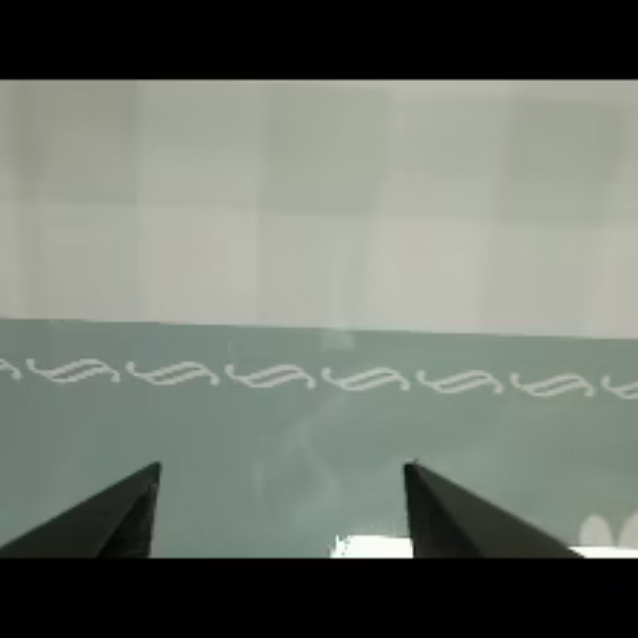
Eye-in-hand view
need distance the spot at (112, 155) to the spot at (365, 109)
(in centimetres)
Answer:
9 cm.
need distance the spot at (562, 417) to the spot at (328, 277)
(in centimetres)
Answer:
11 cm.
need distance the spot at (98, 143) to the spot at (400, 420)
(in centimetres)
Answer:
15 cm.
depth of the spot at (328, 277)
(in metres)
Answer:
0.23 m.
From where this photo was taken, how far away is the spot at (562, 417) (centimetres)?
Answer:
26 cm.
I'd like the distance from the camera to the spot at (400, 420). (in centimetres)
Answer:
25 cm.
